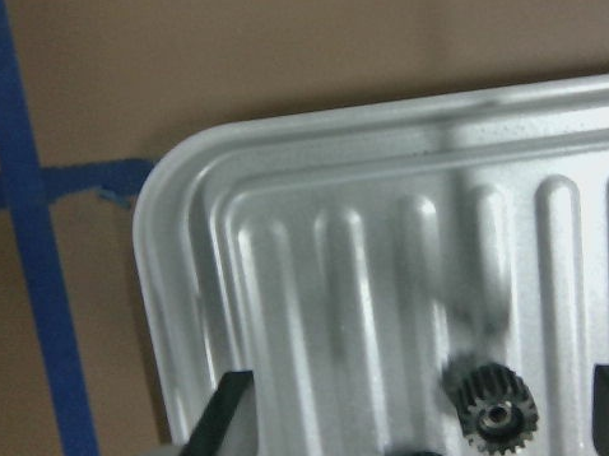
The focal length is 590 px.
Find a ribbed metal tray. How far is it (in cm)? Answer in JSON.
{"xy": [554, 228], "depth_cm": 16.7}
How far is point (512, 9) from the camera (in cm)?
15.6
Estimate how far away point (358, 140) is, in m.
0.16
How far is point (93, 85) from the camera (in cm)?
15.2
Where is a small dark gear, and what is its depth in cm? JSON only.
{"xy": [494, 403], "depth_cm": 16.5}
